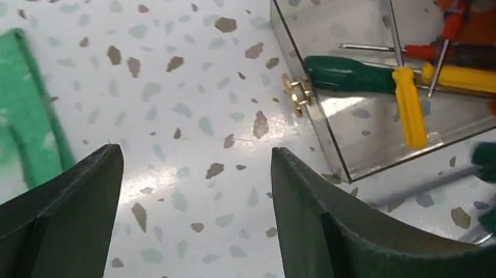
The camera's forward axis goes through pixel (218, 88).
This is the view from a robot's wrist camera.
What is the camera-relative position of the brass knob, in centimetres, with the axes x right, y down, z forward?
(6.6, 0.4, 34.0)
